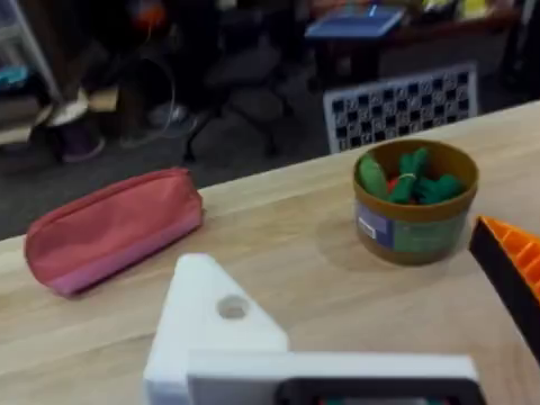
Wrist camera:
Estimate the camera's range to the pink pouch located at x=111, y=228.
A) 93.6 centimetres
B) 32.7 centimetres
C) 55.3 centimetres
C
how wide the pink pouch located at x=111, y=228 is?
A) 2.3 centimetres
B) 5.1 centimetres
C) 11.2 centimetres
C
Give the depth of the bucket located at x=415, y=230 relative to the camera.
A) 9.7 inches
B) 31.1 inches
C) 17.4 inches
C
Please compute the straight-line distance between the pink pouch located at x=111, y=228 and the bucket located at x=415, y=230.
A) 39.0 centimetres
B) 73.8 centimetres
A
